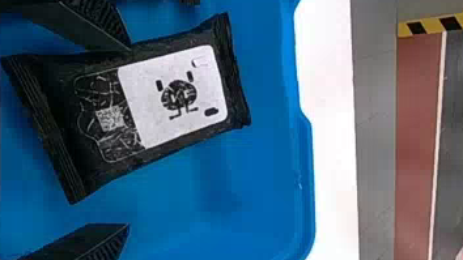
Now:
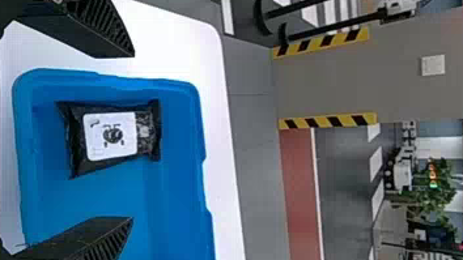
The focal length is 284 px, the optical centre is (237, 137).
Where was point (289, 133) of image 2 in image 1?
[411, 42]
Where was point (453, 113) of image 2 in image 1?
out of view
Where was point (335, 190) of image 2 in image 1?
out of view
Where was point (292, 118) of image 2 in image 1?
[419, 19]
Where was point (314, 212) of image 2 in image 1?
[431, 143]
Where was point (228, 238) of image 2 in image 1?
[333, 169]
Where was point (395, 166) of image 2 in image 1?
out of view
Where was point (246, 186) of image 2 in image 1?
hidden
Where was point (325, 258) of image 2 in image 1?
[437, 195]
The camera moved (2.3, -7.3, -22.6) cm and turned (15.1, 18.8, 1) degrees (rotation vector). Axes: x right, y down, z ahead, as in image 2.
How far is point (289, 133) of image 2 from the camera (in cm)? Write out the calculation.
Same point in image 1: (411, 42)
Lens distortion: small
Corrected for the turn = (411, 42) rotated by (-15.1, -18.8, -1) degrees = (295, 125)
Disparity in y = 125 - 133 = -8 px, too small to triangulate
Estimated depth ≈ 287.5 cm
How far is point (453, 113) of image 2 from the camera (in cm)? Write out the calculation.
Same point in image 1: out of view, so can't triangulate
Estimated depth ≈ 182.1 cm
